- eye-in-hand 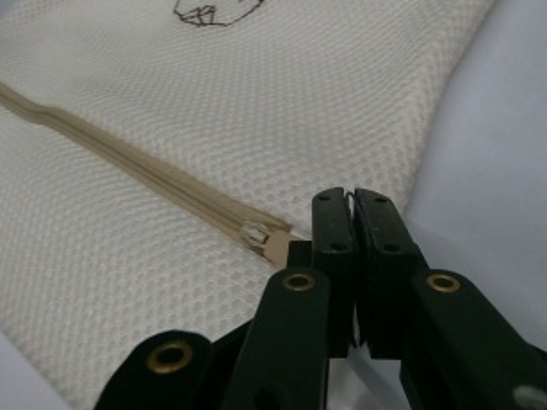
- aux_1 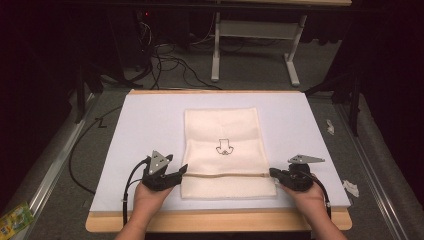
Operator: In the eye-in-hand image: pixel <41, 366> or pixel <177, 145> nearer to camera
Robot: pixel <41, 366>
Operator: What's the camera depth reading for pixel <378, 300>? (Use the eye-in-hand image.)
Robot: about 2.9in
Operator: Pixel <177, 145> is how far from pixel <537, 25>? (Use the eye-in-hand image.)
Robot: about 6.2in
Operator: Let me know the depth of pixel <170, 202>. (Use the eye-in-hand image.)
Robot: about 6.2in
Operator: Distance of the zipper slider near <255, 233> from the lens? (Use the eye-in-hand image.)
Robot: about 4.9in
